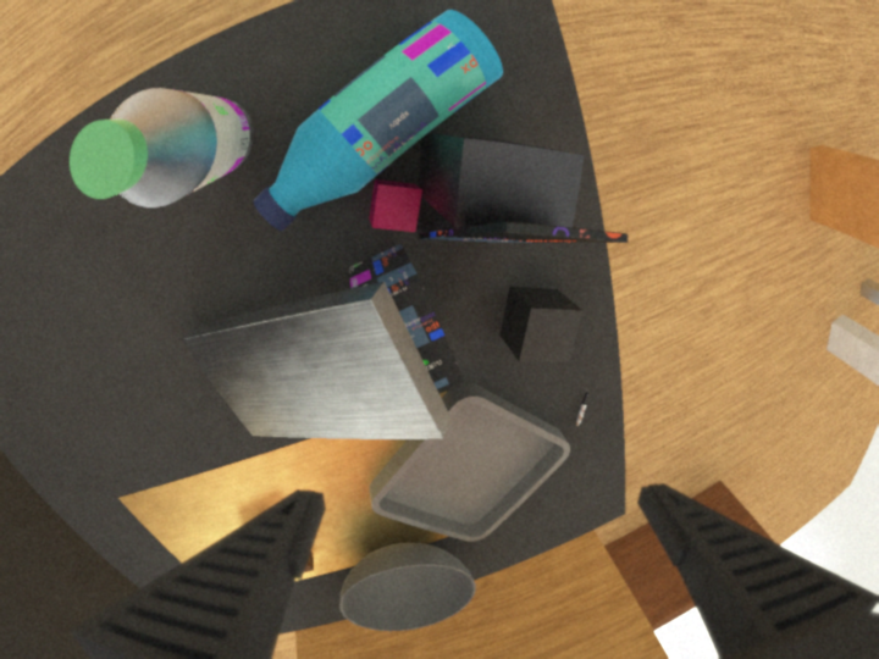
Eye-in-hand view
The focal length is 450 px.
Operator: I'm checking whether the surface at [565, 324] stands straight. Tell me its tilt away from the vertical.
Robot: 90°
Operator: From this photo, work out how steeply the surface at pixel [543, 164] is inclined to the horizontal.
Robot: 0°
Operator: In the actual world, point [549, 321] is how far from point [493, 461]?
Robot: 194 millimetres
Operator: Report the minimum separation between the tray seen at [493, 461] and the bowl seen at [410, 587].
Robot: 20 millimetres
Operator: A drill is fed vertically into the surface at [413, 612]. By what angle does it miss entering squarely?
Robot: 67°
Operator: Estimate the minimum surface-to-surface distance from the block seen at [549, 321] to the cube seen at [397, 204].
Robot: 106 millimetres
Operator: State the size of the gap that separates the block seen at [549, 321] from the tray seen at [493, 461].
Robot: 53 millimetres
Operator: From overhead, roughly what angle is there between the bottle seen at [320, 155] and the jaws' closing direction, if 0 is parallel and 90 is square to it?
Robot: 39°
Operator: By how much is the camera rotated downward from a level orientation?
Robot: 61°
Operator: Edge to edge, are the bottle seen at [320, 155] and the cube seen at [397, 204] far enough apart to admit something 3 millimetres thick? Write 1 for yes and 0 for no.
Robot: 1
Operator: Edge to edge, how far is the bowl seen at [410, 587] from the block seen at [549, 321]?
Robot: 251 millimetres
